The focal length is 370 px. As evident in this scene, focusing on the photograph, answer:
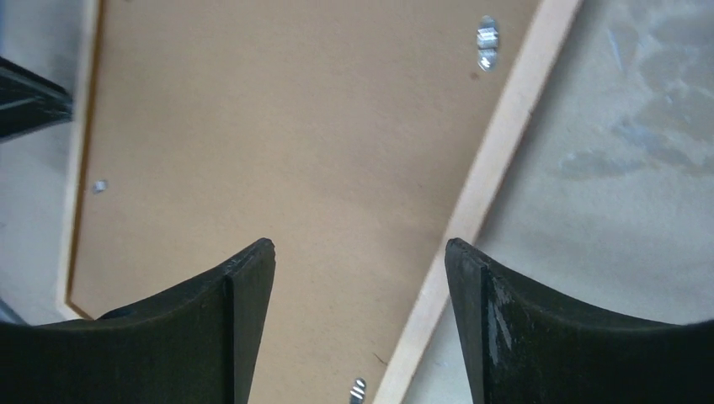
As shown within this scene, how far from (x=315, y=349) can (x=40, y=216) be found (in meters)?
0.351

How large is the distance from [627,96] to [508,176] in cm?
6.1

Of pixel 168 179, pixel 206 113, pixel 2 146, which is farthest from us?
pixel 2 146

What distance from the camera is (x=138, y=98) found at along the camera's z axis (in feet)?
0.975

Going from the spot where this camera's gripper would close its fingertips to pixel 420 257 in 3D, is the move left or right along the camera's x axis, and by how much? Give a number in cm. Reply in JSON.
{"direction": "right", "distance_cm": 3.4}

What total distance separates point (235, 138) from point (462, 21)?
0.166 meters

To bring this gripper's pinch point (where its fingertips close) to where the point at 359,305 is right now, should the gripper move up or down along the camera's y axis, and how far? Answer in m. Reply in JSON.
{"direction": "down", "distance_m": 0.047}

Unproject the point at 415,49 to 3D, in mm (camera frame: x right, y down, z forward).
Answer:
(28, -87, 199)

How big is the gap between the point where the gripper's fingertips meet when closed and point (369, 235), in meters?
0.075

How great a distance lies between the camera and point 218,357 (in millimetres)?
93

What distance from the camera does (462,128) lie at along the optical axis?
0.633 feet

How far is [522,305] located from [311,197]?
0.575 feet

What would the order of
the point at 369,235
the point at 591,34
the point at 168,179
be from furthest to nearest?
the point at 168,179, the point at 369,235, the point at 591,34

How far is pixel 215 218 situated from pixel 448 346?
19.0 centimetres

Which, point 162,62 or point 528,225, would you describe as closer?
point 528,225

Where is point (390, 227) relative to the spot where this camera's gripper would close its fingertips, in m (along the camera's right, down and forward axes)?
(0.017, -0.004, 0.069)

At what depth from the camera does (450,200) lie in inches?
7.91

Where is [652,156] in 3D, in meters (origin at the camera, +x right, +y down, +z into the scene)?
(0.128, -0.023, 0.161)

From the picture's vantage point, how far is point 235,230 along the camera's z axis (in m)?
0.271

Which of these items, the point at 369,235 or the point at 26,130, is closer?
the point at 369,235

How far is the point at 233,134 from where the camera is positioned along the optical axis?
0.852ft

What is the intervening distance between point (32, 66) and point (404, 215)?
0.404m

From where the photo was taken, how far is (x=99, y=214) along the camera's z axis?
34.0 cm

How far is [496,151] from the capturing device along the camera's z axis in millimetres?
186

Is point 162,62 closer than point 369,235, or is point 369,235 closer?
point 369,235

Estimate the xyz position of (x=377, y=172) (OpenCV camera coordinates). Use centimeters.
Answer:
(0.8, -2.1, 21.7)

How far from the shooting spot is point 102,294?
35.4 cm
